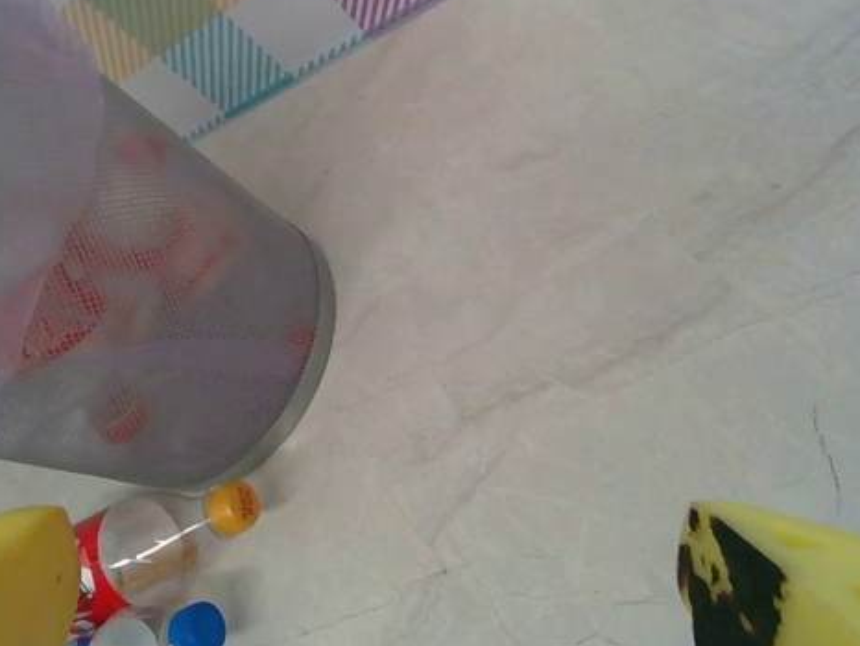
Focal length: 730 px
**To approach the orange cap located at (235,506), should a gripper at the image's centre head right or left in the picture?**
left

**To keep the orange cap located at (235,506) in view, which half of the photo should you cover, the right or left?**
right

